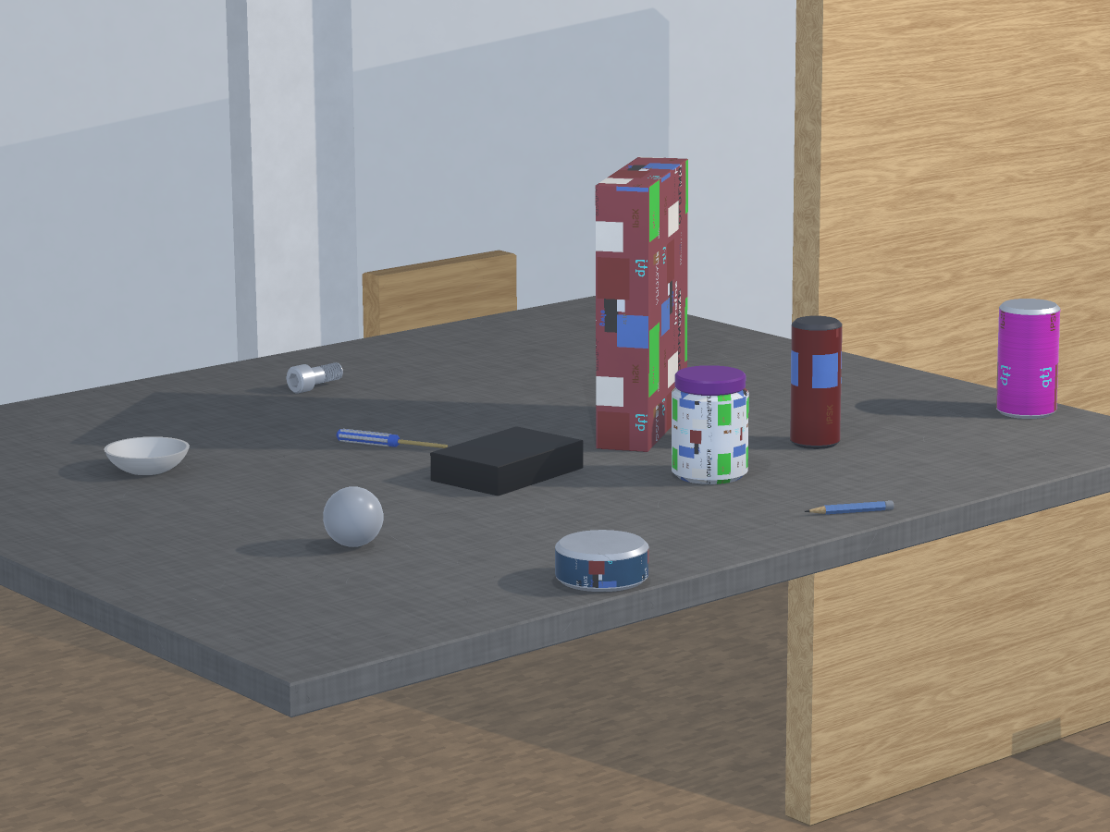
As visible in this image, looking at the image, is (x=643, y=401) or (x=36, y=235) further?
(x=36, y=235)

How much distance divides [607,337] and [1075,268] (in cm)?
172.6

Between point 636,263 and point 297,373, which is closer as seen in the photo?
point 636,263

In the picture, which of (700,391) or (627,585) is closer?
(627,585)

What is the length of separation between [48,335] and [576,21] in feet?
4.464

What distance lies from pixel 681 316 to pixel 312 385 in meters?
0.443

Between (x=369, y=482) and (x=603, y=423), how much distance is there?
0.887 feet

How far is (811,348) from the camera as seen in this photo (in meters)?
3.131

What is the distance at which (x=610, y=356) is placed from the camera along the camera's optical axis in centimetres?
313.8

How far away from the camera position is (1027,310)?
127.92 inches

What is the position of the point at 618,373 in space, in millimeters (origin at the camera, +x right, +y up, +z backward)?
(66, 45, -3141)

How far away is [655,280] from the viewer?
3.138 metres

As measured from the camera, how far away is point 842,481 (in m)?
3.040

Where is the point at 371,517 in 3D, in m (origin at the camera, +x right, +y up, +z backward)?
(-0.172, -0.095, -2.804)

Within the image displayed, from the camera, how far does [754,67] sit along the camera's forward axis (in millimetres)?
6316

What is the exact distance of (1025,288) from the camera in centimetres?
461.1

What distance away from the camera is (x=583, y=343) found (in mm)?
3646
